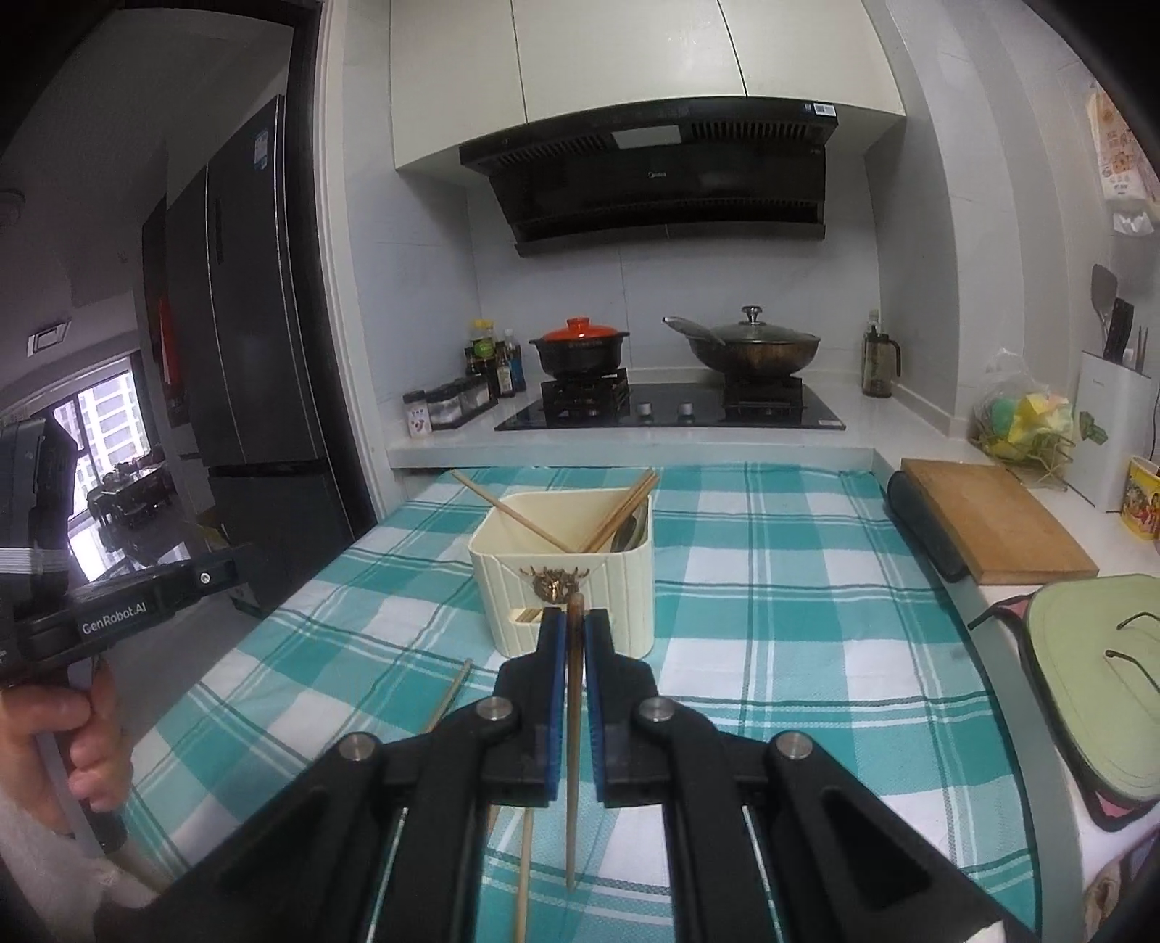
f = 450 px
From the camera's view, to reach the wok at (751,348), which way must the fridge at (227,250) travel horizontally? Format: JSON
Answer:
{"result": "right"}
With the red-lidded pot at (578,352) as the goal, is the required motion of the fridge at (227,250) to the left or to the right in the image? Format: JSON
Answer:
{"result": "right"}
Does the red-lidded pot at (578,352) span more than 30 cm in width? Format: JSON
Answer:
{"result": false}
